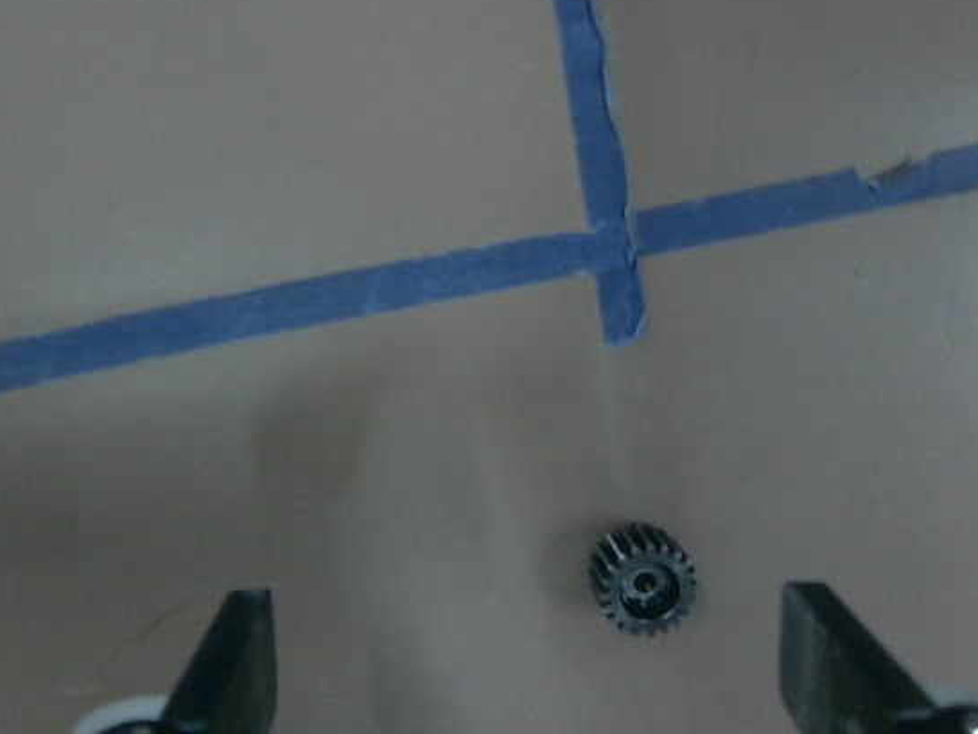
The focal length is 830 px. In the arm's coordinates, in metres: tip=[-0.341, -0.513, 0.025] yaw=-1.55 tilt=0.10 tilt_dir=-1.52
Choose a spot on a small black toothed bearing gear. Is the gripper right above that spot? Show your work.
Small black toothed bearing gear: at (645, 578)
Spot straight below the gripper: (503, 554)
Gap right in the image: about 0.031 m
Gap up in the image: about -0.006 m
Image right, in the arm's axes = (cos(yaw), sin(yaw)) = (cos(-1.55), sin(-1.55)) = (0.021, -1.000)
Image up, in the arm's axes = (-sin(yaw), cos(yaw)) = (1.000, 0.021)
Move = gap right * image right + gap up * image up = 0.031 * (0.021, -1.000) + (-0.006) * (1.000, 0.021) = (-0.005, -0.031) m
New position = tip + move = (-0.341, -0.513) + (-0.005, -0.031) = (-0.346, -0.544) m
Distance to move = sqrt((-0.005)^2 + (-0.031)^2) = 0.031 m
Lined up (within 0.02 m)? 0.031 >= 0.02, so no
